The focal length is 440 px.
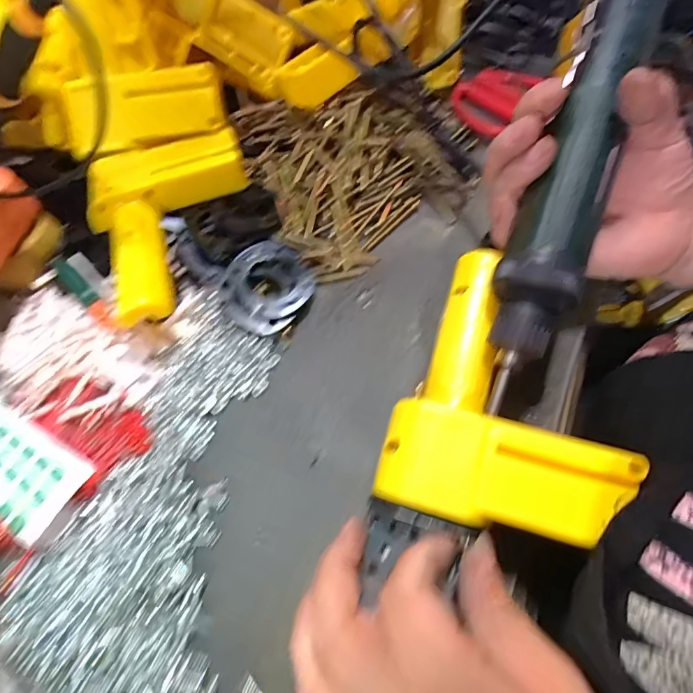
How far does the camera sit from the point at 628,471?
0.630 feet

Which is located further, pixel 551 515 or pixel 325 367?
pixel 325 367

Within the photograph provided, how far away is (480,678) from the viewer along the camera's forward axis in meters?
0.143

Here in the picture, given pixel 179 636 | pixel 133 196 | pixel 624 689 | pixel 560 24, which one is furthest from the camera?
pixel 560 24

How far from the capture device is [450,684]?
5.63 inches

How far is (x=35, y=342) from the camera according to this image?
11.50 inches

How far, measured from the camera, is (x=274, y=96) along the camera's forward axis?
1.174ft

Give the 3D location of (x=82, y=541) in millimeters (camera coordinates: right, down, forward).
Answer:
(-139, 103, 230)

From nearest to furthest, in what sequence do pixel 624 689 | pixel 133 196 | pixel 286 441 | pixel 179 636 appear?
pixel 624 689, pixel 179 636, pixel 286 441, pixel 133 196

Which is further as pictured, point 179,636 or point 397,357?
point 397,357

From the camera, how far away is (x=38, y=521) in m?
0.223

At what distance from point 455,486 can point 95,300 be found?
264mm

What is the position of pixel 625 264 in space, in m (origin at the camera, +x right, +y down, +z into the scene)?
(0.160, -0.047, 0.251)

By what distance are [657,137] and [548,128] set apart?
54 mm

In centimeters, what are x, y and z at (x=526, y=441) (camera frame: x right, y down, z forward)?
(8.3, 4.4, 20.1)

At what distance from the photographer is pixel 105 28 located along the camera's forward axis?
12.83 inches

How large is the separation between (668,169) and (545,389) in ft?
0.441

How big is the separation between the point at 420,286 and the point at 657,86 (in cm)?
15.7

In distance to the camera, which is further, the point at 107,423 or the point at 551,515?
the point at 107,423

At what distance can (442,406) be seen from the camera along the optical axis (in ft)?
0.685

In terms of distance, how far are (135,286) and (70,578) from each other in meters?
0.164

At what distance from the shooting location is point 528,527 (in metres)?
0.187
